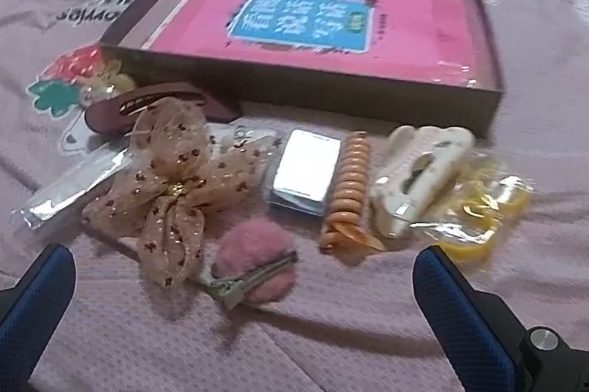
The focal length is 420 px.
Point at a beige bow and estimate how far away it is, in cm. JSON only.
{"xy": [173, 191], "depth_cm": 23.3}
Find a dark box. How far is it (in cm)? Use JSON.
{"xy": [316, 95], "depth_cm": 27.9}
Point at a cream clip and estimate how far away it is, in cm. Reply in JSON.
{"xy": [419, 177], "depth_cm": 21.0}
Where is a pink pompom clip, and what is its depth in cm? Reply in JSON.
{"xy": [254, 266], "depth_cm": 18.6}
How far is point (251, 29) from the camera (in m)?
0.370
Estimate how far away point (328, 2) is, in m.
0.386
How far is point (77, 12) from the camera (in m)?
0.436
